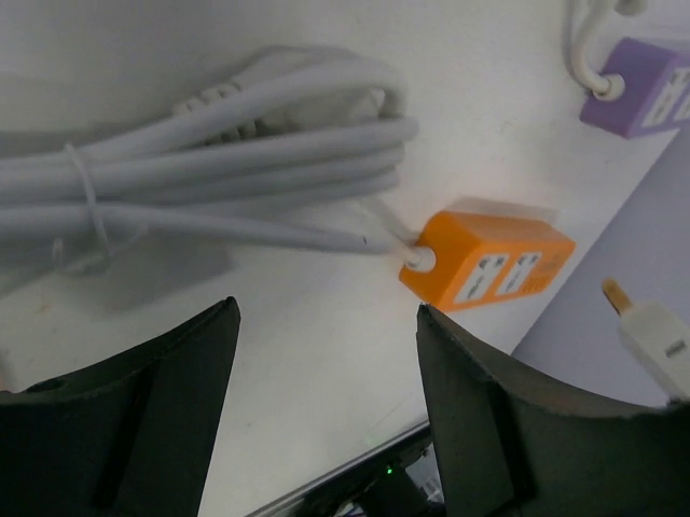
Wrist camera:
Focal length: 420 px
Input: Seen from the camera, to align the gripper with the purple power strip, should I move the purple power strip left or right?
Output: left
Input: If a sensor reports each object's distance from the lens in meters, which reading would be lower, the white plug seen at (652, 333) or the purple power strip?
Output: the white plug
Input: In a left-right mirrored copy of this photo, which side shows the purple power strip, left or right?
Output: left
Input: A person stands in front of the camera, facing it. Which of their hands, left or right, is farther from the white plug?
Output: right
